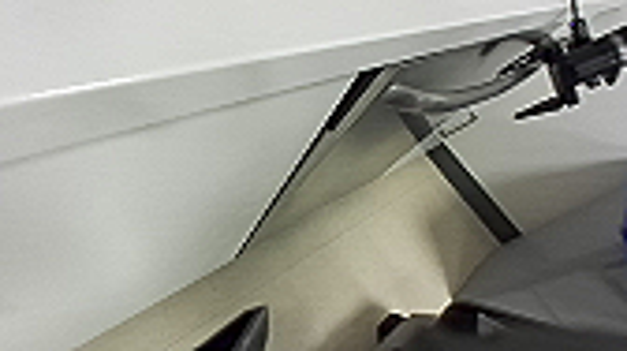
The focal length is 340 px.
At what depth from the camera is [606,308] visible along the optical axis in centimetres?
82.4

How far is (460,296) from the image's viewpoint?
120.0 cm

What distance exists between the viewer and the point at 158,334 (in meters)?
0.855

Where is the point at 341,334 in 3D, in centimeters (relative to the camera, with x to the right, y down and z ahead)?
(8.6, 48.7, 103.9)

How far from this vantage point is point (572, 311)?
2.945 feet

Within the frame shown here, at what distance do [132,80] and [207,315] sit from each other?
2.902 ft

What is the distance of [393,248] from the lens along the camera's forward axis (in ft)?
4.222

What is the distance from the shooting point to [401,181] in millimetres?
1496

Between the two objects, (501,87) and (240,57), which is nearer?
(240,57)

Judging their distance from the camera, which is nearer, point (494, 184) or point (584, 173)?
point (584, 173)

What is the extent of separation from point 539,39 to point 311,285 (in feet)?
2.859

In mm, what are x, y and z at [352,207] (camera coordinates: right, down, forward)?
(152, 122, 1311)

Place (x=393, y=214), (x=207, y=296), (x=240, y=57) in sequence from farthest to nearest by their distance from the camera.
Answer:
(x=393, y=214) > (x=207, y=296) > (x=240, y=57)

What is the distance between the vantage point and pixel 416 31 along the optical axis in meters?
0.315

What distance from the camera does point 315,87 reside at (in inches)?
13.43

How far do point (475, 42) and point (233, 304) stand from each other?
2.851 feet

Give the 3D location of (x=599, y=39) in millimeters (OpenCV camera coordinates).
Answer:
(462, -221, 547)

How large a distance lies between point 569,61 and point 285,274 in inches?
34.55

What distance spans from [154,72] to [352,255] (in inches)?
43.27

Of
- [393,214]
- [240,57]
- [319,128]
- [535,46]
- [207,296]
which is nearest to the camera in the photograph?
[240,57]

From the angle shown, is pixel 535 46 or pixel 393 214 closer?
pixel 535 46

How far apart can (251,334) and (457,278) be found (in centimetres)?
139.8

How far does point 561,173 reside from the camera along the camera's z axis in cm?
126.5
